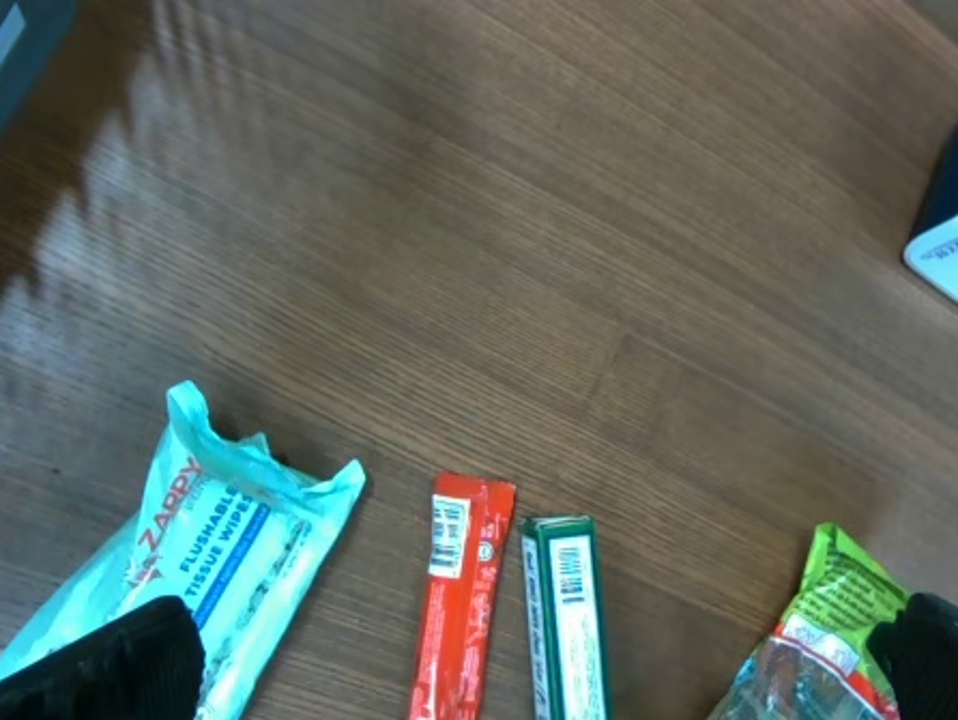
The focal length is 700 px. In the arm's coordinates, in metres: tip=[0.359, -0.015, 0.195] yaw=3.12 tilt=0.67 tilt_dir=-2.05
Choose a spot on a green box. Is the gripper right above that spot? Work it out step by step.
Green box: at (574, 712)
Spot straight below the gripper: (381, 530)
Error right in the picture ≈ 0.073 m
Error up in the picture ≈ -0.069 m
Picture right, in the arm's axes = (cos(yaw), sin(yaw)) = (cos(3.12), sin(3.12)) = (-1.000, 0.022)
Picture up, in the arm's axes = (-sin(yaw), cos(yaw)) = (-0.022, -1.000)
Move = error right * picture right + error up * picture up = 0.073 * (-1.000, 0.022) + (-0.069) * (-0.022, -1.000) = (-0.071, 0.071) m
Target = tip + move = (0.359, -0.015) + (-0.071, 0.071) = (0.288, 0.056) m
Length of the move = sqrt((-0.071)^2 + 0.071^2) = 0.100 m
Lined up (within 0.02 m)? 0.100 >= 0.02, so no
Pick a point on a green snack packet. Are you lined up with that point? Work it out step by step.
Green snack packet: at (802, 718)
Spot straight below the gripper: (381, 530)
Error right in the picture ≈ 0.202 m
Error up in the picture ≈ -0.093 m
Picture right, in the arm's axes = (cos(yaw), sin(yaw)) = (cos(3.12), sin(3.12)) = (-1.000, 0.022)
Picture up, in the arm's axes = (-sin(yaw), cos(yaw)) = (-0.022, -1.000)
Move = error right * picture right + error up * picture up = 0.202 * (-1.000, 0.022) + (-0.093) * (-0.022, -1.000) = (-0.200, 0.097) m
Target = tip + move = (0.359, -0.015) + (-0.200, 0.097) = (0.159, 0.082) m
Length of the move = sqrt((-0.200)^2 + 0.097^2) = 0.222 m
Lined up (within 0.02 m)? 0.222 >= 0.02, so no
